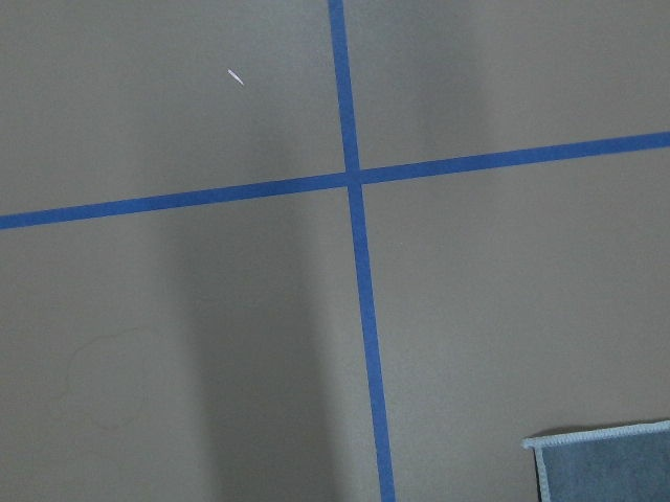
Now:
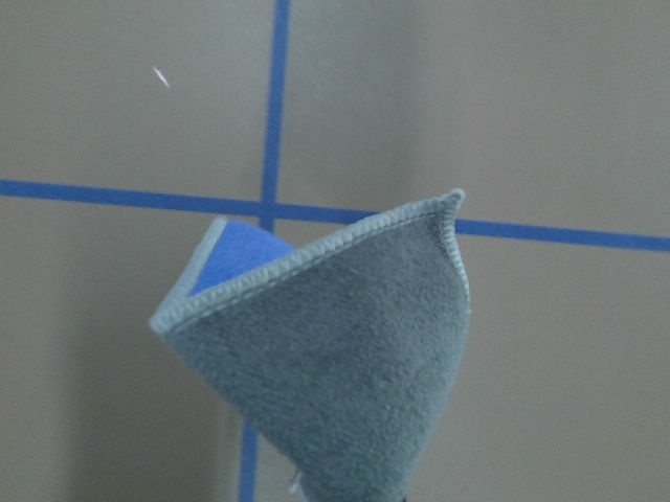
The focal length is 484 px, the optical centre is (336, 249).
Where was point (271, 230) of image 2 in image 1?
[360, 196]
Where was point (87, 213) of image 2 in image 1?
[200, 213]
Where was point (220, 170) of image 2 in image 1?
[305, 151]
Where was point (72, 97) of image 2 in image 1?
[165, 113]
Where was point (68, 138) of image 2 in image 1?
[170, 150]
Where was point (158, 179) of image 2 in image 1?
[253, 170]
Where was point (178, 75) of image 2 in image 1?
[250, 71]
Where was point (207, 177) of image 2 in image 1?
[295, 159]
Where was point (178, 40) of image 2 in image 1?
[243, 37]
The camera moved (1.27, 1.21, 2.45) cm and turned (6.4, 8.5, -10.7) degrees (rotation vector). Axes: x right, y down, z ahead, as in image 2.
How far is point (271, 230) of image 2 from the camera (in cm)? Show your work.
Match in image 1: (360, 196)
Lens distortion: small
With the camera's turn undone = (360, 196) rotated by (-6.4, -8.5, 10.7) degrees = (293, 249)
Shift in x = 293 - 271 = 22 px
Pixels from centre = 293 - 336 = -43 px
Depth = (focal length * move right - pixels from centre * move ahead) / shift = (484 * 1.27 - (-43) * 2.45) / 22 = (614.68 - (-105.35)) / 22 = 720.03 / 22 = 32.7 cm
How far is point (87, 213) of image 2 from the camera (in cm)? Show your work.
Match in image 1: (200, 213)
Lens distortion: small
With the camera's turn undone = (200, 213) rotated by (-6.4, -8.5, 10.7) degrees = (124, 234)
Shift in x = 124 - 87 = 37 px
Pixels from centre = 124 - 336 = -212 px
Depth = (focal length * move right - pixels from centre * move ahead) / shift = (484 * 1.27 - (-212) * 2.45) / 37 = (614.68 - (-519.4)) / 37 = 1134.08 / 37 = 30.7 cm
